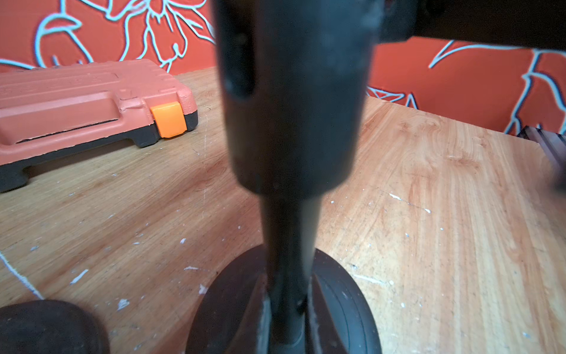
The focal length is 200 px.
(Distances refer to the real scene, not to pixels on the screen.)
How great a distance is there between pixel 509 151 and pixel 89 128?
58.1 centimetres

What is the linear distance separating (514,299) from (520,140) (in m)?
0.34

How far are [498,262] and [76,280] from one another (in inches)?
13.37

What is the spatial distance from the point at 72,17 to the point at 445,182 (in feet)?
2.09

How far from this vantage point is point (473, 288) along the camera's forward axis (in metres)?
0.16

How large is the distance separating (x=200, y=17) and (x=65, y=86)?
39.3cm

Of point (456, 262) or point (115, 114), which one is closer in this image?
point (456, 262)

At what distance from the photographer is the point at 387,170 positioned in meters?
0.26

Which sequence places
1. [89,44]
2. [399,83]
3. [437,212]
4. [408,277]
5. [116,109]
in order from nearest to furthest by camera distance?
[408,277] → [437,212] → [116,109] → [89,44] → [399,83]

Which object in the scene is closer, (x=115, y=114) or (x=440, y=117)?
(x=115, y=114)

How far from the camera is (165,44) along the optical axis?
473 mm

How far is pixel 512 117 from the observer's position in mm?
396

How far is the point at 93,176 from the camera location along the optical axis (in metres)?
0.22

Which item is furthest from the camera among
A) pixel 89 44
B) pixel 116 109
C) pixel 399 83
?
pixel 399 83

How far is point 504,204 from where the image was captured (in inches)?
8.92

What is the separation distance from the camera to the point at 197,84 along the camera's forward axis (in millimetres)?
443

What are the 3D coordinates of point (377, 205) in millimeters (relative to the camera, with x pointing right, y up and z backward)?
(103, -28, -216)

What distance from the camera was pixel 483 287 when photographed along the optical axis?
15.8 cm

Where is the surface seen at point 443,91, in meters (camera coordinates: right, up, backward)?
(0.365, 0.181, -0.440)

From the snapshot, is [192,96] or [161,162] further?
[192,96]

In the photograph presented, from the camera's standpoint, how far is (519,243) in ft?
0.62

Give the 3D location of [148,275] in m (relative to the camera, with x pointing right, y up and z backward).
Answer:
(-0.100, -0.068, -0.153)

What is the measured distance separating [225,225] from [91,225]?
116 mm
